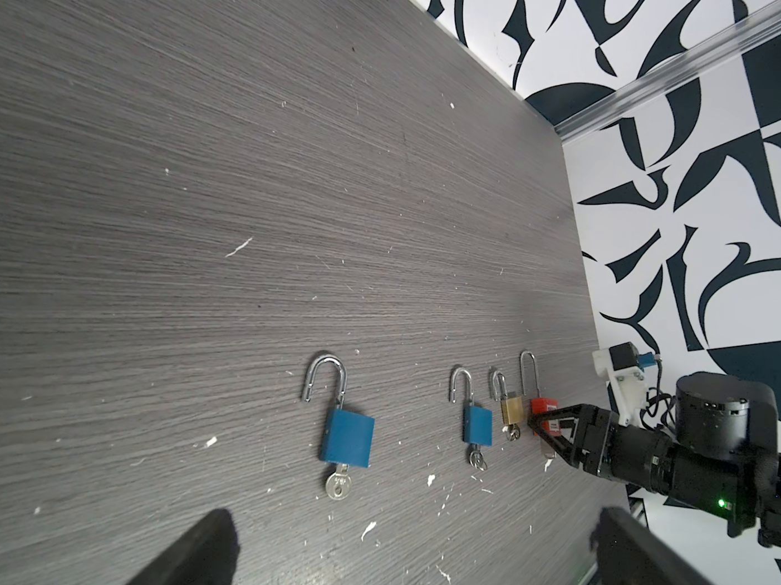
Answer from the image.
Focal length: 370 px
Prompt: From the camera's view, a person staring at the brass padlock at <512, 406> hears 'look at the small blue padlock at <349, 427>'. Which way do they turn, right or left?
Response: left

Prompt: To swap the places of the brass padlock at <512, 406> and the small blue padlock at <349, 427>, which way in the image must the brass padlock at <512, 406> move, left or right?
Response: left

Prompt: If a flash went off at the camera, which object would its light reach first, the brass padlock at <512, 406> or the small blue padlock at <349, 427>?
Response: the small blue padlock

Prompt: Is it correct to say that the small blue padlock at <349, 427> sits nearer to the camera than the brass padlock at <512, 406>?
Response: yes

